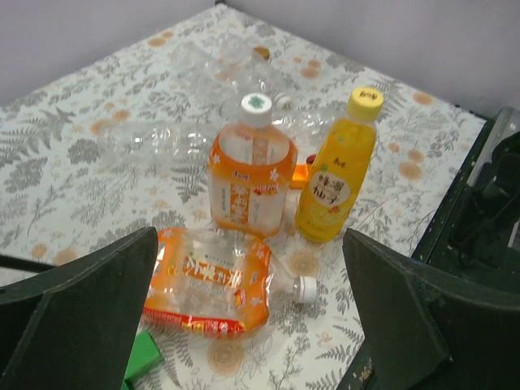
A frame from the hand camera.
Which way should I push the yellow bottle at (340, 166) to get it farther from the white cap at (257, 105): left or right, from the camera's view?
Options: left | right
right
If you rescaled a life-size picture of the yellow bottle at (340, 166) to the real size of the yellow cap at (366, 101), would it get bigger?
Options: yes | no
no
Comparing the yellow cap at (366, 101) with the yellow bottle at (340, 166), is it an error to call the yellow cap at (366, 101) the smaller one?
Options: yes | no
no
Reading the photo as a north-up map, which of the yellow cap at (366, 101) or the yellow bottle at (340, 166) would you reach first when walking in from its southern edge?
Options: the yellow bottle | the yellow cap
the yellow bottle
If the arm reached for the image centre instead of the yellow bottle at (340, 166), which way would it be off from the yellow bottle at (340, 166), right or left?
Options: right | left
left
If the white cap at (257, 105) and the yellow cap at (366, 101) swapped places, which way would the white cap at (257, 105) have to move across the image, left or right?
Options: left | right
right
